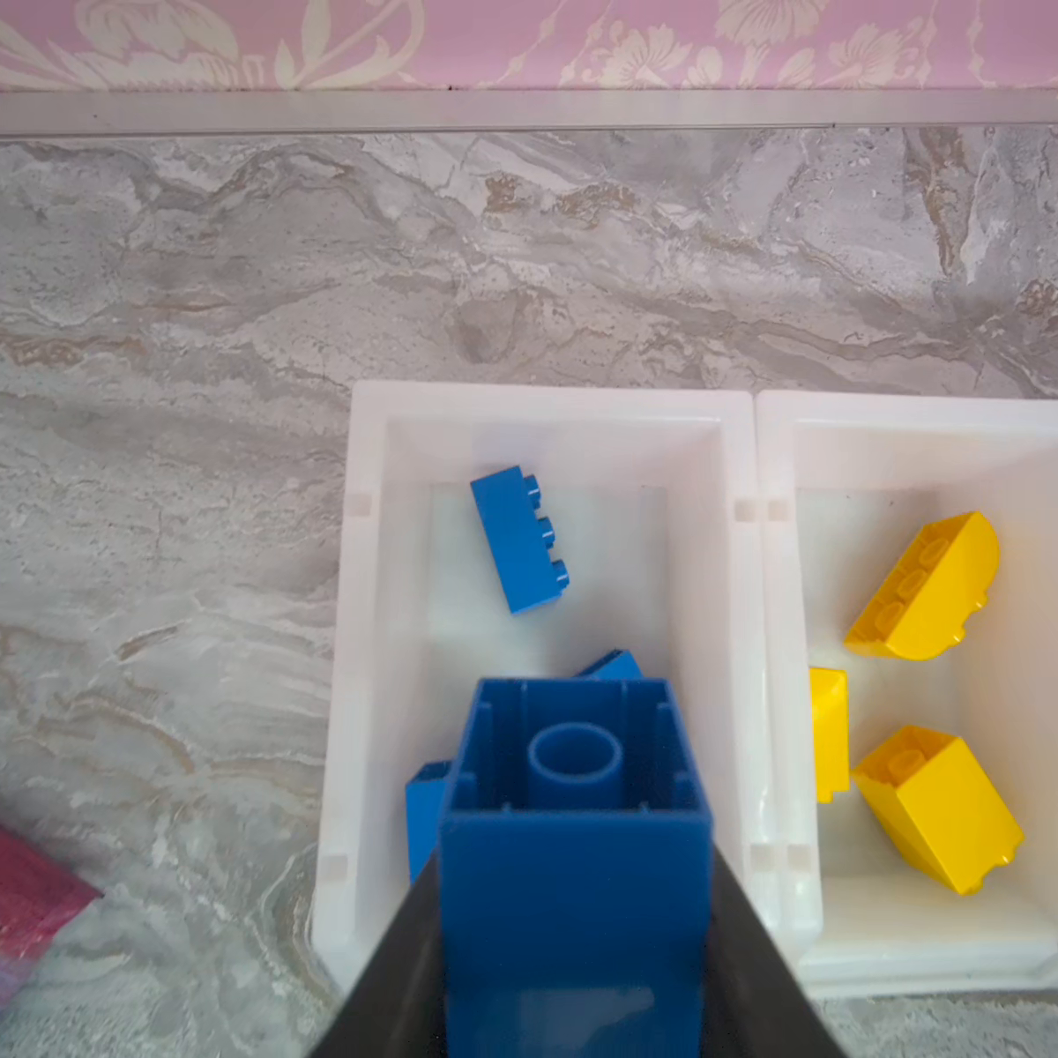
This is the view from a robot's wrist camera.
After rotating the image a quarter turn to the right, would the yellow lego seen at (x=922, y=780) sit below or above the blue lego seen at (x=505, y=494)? below
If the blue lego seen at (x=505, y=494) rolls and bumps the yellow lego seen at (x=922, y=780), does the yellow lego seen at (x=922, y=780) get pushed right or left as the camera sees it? right
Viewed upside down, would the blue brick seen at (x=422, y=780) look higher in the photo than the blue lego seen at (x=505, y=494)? yes
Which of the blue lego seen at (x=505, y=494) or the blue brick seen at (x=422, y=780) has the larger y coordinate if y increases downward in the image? the blue brick
